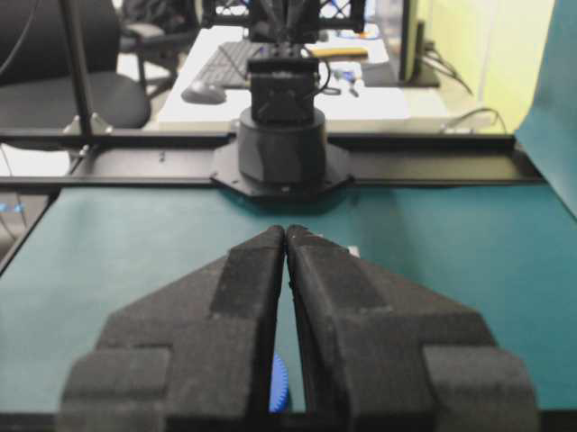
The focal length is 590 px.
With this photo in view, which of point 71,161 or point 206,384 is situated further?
point 71,161

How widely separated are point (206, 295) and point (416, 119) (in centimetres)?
103.8

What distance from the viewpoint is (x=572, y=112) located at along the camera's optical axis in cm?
69.9

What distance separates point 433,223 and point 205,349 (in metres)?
0.649

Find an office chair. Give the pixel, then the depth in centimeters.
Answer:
(53,77), 194.1 centimeters

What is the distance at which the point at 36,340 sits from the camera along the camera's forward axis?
0.513 m

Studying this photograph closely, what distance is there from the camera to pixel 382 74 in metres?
1.323

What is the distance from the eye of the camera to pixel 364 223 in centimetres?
69.9

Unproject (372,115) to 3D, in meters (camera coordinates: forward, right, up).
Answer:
(1.089, 0.163, 0.202)

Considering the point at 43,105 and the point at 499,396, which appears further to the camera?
the point at 43,105

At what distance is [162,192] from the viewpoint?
2.508 ft

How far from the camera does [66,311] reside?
0.548 meters

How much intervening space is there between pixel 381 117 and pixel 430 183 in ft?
1.065

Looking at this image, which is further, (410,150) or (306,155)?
(410,150)

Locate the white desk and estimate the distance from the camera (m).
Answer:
(361, 104), 1.139 m

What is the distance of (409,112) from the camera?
1133 mm

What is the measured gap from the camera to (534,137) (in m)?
0.815

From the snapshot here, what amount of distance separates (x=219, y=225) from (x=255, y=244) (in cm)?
56.2

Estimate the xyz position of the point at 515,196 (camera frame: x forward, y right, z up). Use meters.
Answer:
(0.769, 0.303, 0.037)
